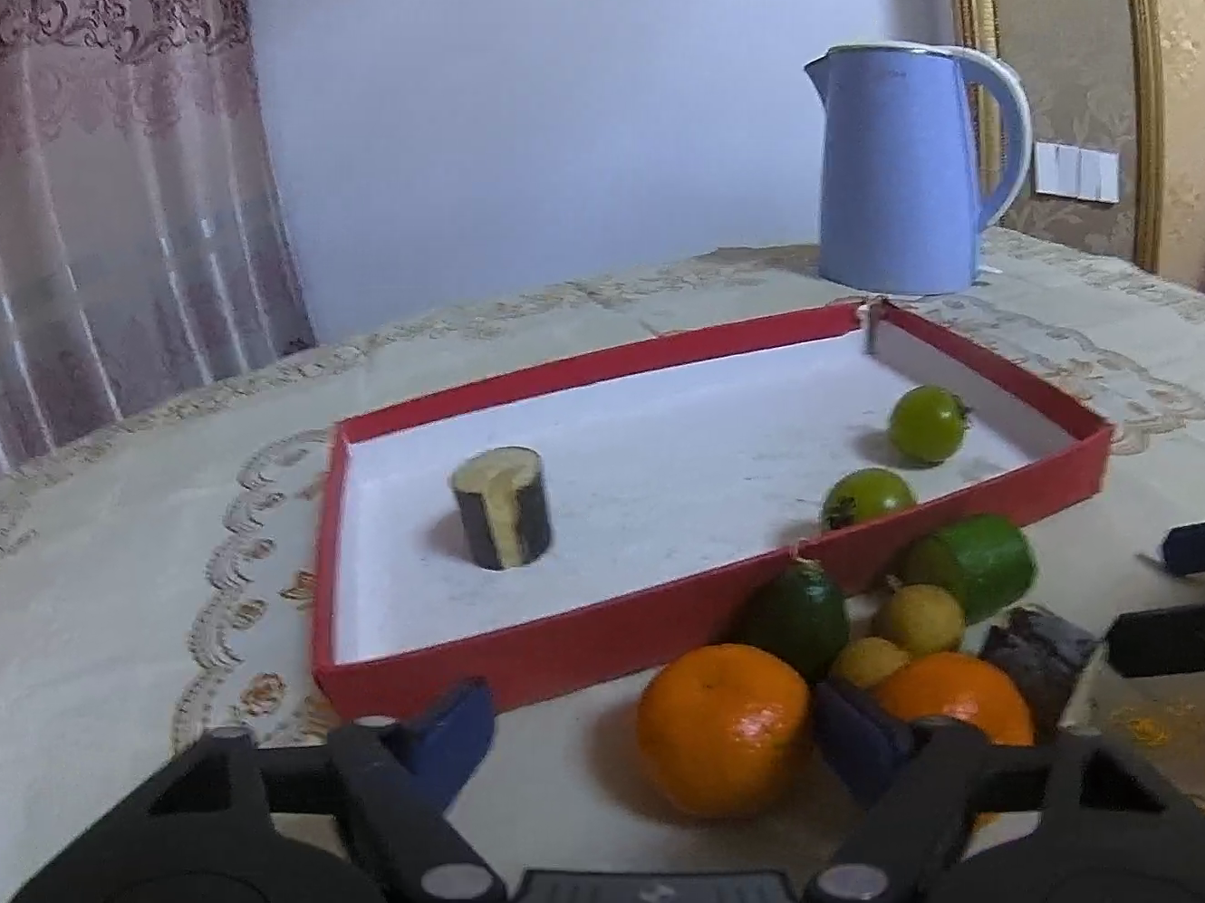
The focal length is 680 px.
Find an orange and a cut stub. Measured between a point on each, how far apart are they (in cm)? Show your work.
Orange: at (722, 716), depth ~ 13.9 cm
Cut stub: at (501, 484), depth ~ 23.7 cm
Difference across the image ~ 8.9 cm
Depth difference = 23.7 - 13.9 = 9.8 cm
Straight-line distance = sqrt(difference across the image**2 + depth difference**2) = sqrt(8.9**2 + 9.8**2) = 13.2 cm
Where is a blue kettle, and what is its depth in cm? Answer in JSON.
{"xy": [903, 209], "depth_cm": 51.2}
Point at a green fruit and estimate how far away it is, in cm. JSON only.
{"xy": [873, 492], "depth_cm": 21.9}
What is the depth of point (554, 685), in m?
0.19
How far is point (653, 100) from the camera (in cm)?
99.2
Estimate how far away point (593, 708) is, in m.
0.19
